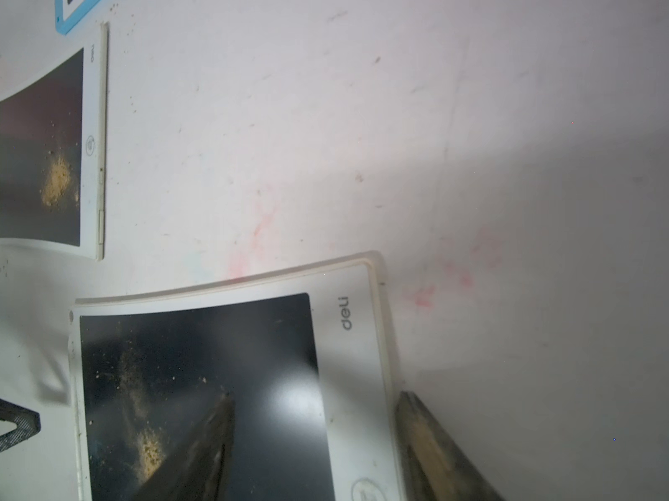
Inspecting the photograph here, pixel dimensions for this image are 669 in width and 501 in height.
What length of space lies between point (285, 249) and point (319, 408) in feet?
0.195

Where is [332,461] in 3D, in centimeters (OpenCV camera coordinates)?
(-0.1, 7.5, 10.7)

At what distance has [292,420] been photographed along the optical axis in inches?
4.49

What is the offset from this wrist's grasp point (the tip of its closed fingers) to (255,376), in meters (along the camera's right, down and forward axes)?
(-0.027, 0.002, 0.026)

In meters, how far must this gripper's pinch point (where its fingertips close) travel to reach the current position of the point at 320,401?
0.014

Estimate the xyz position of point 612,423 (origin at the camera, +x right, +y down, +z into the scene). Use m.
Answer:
(0.068, 0.040, 0.076)

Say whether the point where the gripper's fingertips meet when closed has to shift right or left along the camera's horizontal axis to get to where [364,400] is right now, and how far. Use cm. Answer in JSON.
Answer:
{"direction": "right", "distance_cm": 1.9}

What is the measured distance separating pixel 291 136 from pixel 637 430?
0.127m

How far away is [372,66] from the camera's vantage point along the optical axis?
97mm

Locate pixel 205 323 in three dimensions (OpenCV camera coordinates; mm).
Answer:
(-64, 34, 133)

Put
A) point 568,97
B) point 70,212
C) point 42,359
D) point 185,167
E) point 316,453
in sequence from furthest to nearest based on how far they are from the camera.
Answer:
1. point 42,359
2. point 70,212
3. point 185,167
4. point 316,453
5. point 568,97

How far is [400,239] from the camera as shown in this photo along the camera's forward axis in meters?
0.095

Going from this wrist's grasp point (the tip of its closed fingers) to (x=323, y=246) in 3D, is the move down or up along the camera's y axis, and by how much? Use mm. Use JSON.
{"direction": "up", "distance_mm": 52}

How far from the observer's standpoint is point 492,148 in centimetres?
8.5

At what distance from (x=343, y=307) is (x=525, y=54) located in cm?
8.7

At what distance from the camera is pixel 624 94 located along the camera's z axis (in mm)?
74

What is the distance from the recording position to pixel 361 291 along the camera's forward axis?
0.331ft

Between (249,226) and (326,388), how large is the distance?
6.9 centimetres

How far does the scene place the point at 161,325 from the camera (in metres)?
0.147

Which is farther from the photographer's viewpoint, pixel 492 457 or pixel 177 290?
pixel 177 290

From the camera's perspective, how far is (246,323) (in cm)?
12.2

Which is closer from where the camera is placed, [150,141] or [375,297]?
[375,297]

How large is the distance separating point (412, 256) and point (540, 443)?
0.057 meters

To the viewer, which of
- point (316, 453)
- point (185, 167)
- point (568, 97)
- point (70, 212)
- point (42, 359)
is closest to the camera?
point (568, 97)

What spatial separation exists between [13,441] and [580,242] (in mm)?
365

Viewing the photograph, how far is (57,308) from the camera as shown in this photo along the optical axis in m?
0.203
